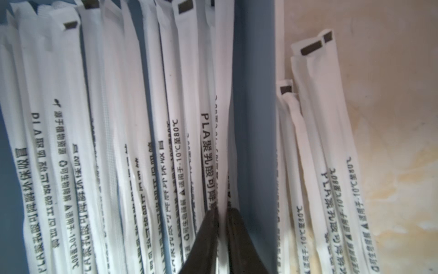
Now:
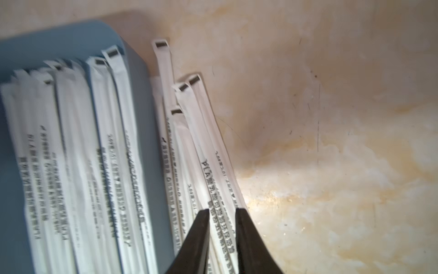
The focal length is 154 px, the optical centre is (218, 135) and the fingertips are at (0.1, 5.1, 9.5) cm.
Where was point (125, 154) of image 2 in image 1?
[199, 153]
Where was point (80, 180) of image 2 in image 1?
[119, 190]
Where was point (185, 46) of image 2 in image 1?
out of view
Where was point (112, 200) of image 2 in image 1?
[168, 224]
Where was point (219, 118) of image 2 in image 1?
[351, 104]
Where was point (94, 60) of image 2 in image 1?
out of view
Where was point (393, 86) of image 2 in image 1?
out of view
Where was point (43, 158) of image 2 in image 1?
[56, 152]
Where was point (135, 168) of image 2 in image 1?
[216, 173]
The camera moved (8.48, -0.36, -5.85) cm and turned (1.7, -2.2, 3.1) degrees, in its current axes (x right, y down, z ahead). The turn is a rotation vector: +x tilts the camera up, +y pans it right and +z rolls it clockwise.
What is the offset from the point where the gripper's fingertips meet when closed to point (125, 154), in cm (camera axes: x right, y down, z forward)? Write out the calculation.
Same point in image 1: (199, 153)
Lens distortion: small
Without the rotation = (199, 153) rotated by (-1.7, 2.2, -3.1) degrees = (206, 158)
Shift in x = 206 - 125 = 81 px
Pixels from centre = 206 - 218 = -12 px
Depth = (focal length × move right - pixels from centre × move ahead) / shift = (154 × 8.48 - (-12) × (-5.85)) / 81 = (1305.92 - 70.2) / 81 = 1235.72 / 81 = 15.3 cm
Right of the camera ≈ -9.2 cm
Down from the camera ≈ 1.7 cm
From the fingertips = (right, down, depth) - fingertips = (-9.2, 1.7, 15.3) - (0.1, 5.1, 9.5) = (-9.3, -3.4, 5.8) cm
Is that point where the fingertips would close? no
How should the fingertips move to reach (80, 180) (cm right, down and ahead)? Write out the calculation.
Same point in image 1: (119, 190)
Lens distortion: small
Without the rotation = (119, 190) rotated by (-1.7, 2.2, -3.1) degrees = (129, 199)
Shift in x = 129 - 80 = 49 px
Pixels from centre = 129 - 218 = -89 px
Depth = (focal length × move right - pixels from centre × move ahead) / shift = (154 × 8.48 - (-89) × (-5.85)) / 49 = (1305.92 - 520.65) / 49 = 785.27 / 49 = 16.0 cm
Right of the camera ≈ -14.4 cm
Down from the camera ≈ 4.3 cm
From the fingertips = (right, down, depth) - fingertips = (-14.4, 4.3, 16.0) - (0.1, 5.1, 9.5) = (-14.5, -0.8, 6.5) cm
Is that point where the fingertips would close? no
